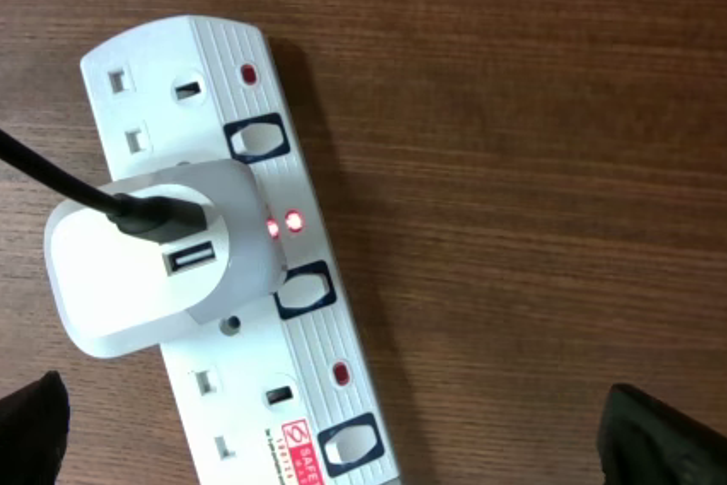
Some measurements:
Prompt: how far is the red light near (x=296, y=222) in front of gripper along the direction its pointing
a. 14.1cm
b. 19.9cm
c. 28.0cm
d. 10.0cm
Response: d.

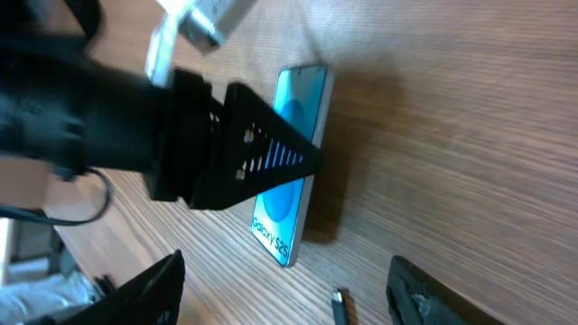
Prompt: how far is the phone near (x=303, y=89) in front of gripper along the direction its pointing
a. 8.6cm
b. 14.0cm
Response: b.

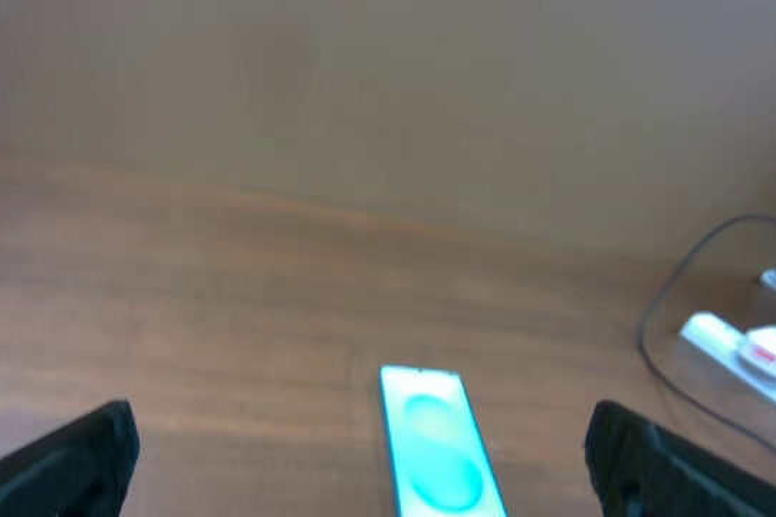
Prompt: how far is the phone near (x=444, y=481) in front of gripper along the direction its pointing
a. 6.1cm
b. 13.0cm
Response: b.

